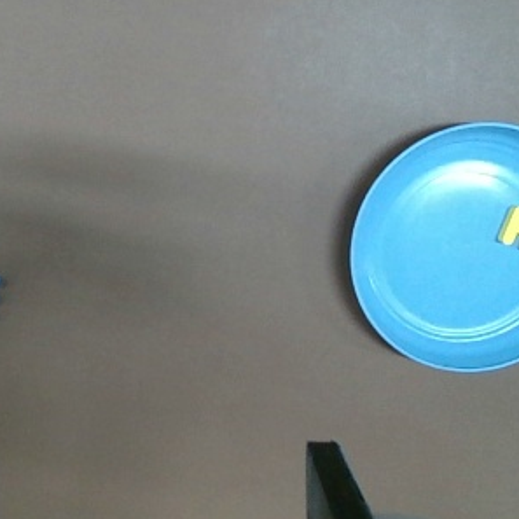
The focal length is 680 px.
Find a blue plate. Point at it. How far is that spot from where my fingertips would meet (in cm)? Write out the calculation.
Where the fingertips would meet: pixel (149, 463), depth ≈ 16.4 cm
Blue plate: pixel (479, 231), depth ≈ 53.6 cm
Ahead = object depth − fingertip depth = 53.6 − 16.4 = 37.2 cm
Right of the fingertips ≈ 23.8 cm
Down from the fingertips ≈ -4.9 cm
Total distance = √(ahead² + right² + down²) = √(37.2² + 23.8² + (-4.9)²) = 44.4 cm
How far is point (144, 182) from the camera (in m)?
0.530
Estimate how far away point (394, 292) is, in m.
0.540
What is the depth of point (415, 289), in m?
0.541
